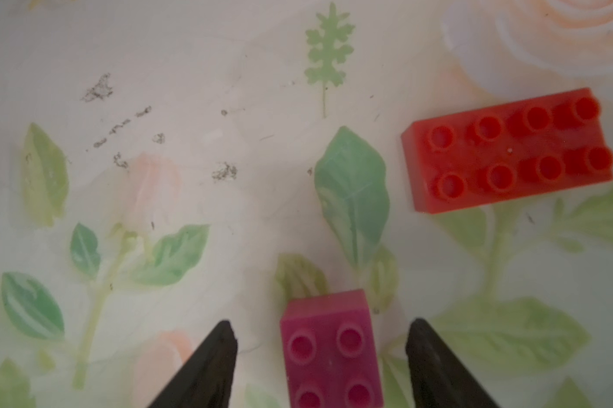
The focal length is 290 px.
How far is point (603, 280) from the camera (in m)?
0.11
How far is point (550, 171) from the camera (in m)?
0.10
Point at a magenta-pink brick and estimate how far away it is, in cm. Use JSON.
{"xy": [327, 323], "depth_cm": 9.6}
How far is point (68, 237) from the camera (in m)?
0.13
